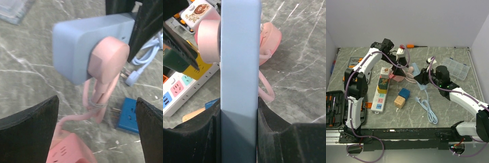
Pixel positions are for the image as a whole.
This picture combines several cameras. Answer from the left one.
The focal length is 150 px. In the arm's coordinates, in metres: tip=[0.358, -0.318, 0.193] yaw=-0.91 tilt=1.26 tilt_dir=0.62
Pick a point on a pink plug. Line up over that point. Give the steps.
Pink plug: pixel (109, 59)
Spot straight below the gripper: (97, 99)
Offset right in the image ~ 0.003 m
Offset up in the image ~ 0.014 m
Image right, in the arm's axes = (cos(yaw), sin(yaw)) = (cos(-0.91), sin(-0.91)) = (0.614, -0.790)
Image up, in the arm's axes = (-sin(yaw), cos(yaw)) = (0.790, 0.614)
Move = offset right * image right + offset up * image up = 0.003 * (0.614, -0.790) + 0.014 * (0.790, 0.614) = (0.013, 0.006) m
Goal = tip + move = (0.358, -0.318) + (0.013, 0.006) = (0.371, -0.312) m
Length of the move = sqrt(0.013**2 + 0.006**2) = 0.014 m
Lined up before moving (within 0.02 m)? 0.014 < 0.02, so yes
